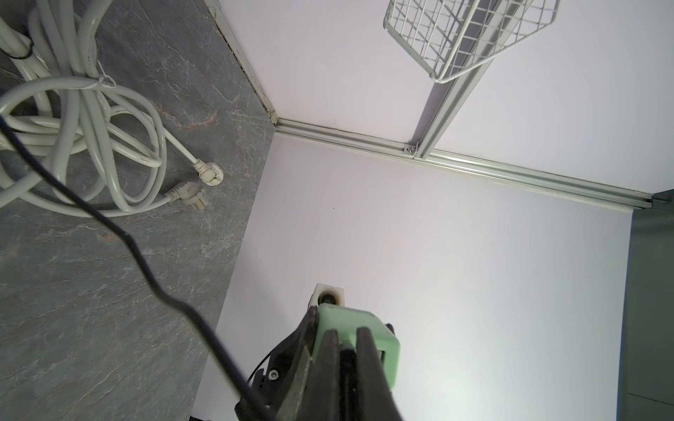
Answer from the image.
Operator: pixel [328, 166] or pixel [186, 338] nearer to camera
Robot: pixel [186, 338]
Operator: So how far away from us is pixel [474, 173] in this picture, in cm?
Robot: 62.2 cm
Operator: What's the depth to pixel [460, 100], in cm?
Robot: 38.7 cm
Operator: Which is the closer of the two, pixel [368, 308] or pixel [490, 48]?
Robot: pixel [490, 48]
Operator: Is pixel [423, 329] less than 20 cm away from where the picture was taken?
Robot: no
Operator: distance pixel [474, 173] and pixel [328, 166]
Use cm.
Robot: 38.6 cm
